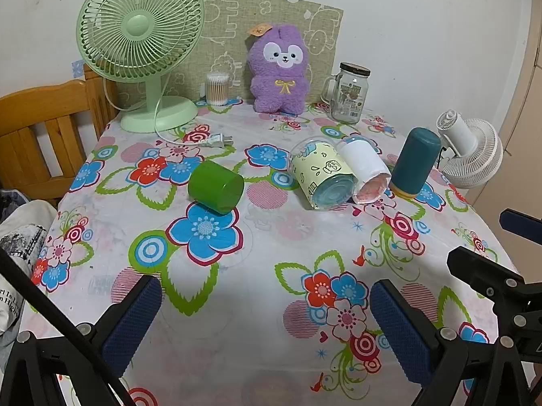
Query: Which would a vertical shutter slit moving right-to-left across the frame expose last, the cotton swab jar or the white sleeve seen at x=365, y=171?
1: the white sleeve
2: the cotton swab jar
Result: 2
Query: Measuring horizontal pixel position from the image's left edge, is the cotton swab jar farther from that edge than the yellow cartoon sleeve seen at x=323, y=175?
1: no
2: yes
Result: 1
Query: For an observer way out past the cotton swab jar and the green cup seen at x=216, y=187, facing the camera, which would be the foreground object, the green cup seen at x=216, y=187 or the cotton swab jar?
1: the cotton swab jar
2: the green cup
Result: 1
Query: Turned upside down by a half turn, would the image show the dark teal cup seen at x=416, y=163 in its left half?
1: yes
2: no
Result: 1
Query: For the green fan to come early in a sideways sweep across the picture, which side should the sweep start on, right or left?
1: right
2: left
Result: 2
Query: Pulling a string tight with the green fan as the anchor and the yellow cartoon sleeve seen at x=323, y=175 as the far end, which way does it stretch in the image, right or left?
1: right
2: left
Result: 1
